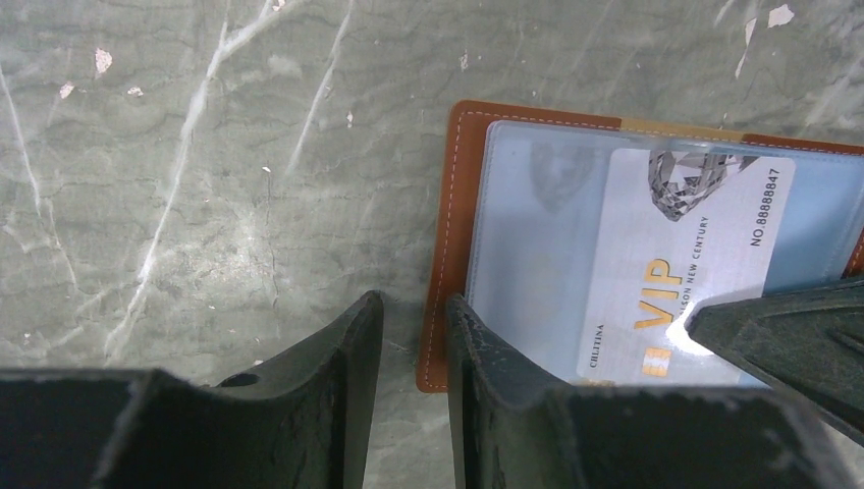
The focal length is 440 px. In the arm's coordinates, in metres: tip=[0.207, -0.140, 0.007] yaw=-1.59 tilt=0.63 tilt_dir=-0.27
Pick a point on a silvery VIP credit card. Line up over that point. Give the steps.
Silvery VIP credit card: pixel (694, 204)
Where the gripper would land: (411, 293)
Offset right in the image ≈ 0.093 m
Offset up in the image ≈ 0.033 m
Image right, in the arm's axes = (cos(yaw), sin(yaw)) = (cos(-1.59), sin(-1.59)) = (-0.019, -1.000)
Image up, in the arm's axes = (-sin(yaw), cos(yaw)) = (1.000, -0.019)
Move = offset right * image right + offset up * image up = 0.093 * (-0.019, -1.000) + 0.033 * (1.000, -0.019) = (0.031, -0.094) m
Goal = tip + move = (0.207, -0.140) + (0.031, -0.094) = (0.238, -0.234) m
Length of the move = sqrt(0.031^2 + (-0.094)^2) = 0.099 m
Already lined up (within 0.02 m)? 0.099 >= 0.02, so no
